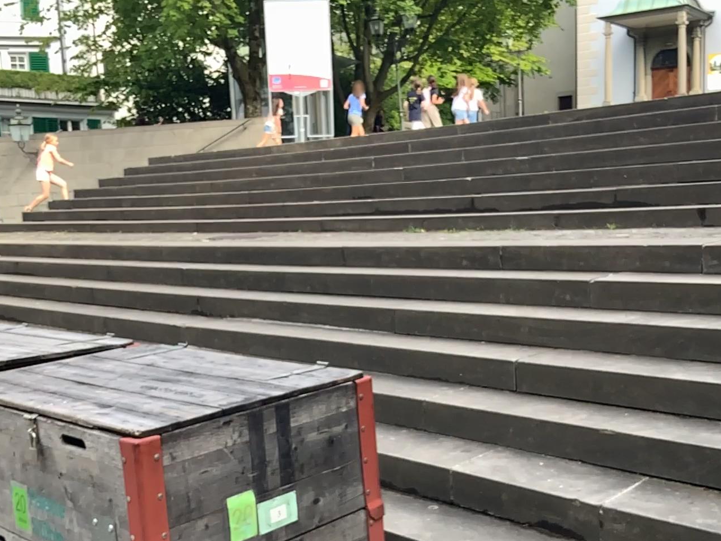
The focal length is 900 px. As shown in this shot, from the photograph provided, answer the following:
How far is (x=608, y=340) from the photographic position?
4.19m

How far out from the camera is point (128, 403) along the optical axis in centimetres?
246

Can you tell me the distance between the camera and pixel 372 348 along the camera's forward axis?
483 centimetres

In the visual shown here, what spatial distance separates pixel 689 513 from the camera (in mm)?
2924

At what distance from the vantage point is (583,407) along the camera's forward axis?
373 cm

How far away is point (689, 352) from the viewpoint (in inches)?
151

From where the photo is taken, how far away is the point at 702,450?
3.25 metres

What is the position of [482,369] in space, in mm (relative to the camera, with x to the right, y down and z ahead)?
(582, 474, 4279)

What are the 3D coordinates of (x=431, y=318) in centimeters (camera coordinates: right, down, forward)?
(39, 27, 497)

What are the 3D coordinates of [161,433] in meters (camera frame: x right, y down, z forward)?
(-0.50, 0.41, 2.26)

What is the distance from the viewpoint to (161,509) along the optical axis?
225 centimetres

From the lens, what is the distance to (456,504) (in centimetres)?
347
